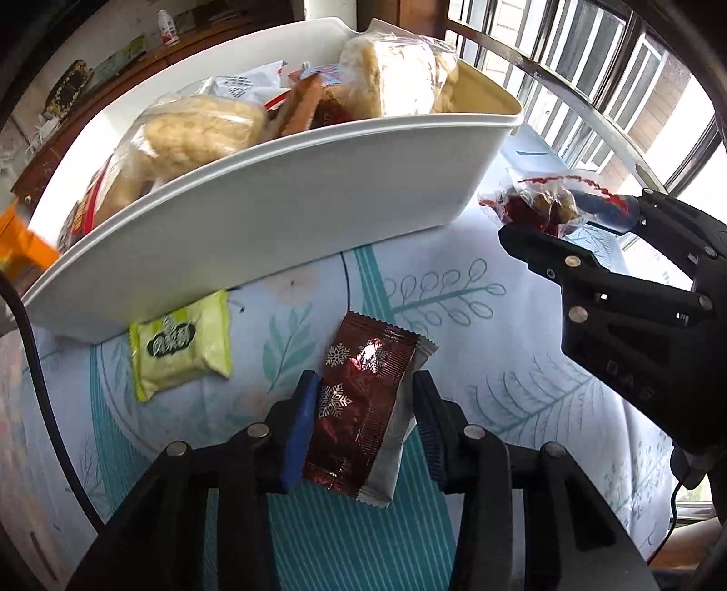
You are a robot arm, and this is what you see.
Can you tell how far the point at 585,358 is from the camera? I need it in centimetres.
~6.8 centimetres
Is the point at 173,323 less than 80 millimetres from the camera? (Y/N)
N
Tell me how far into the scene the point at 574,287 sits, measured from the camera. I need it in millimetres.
~82 millimetres
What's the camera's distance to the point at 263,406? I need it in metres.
~0.129 metres
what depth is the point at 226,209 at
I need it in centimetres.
~9.0 centimetres
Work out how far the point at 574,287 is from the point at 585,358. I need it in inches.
~1.1 inches
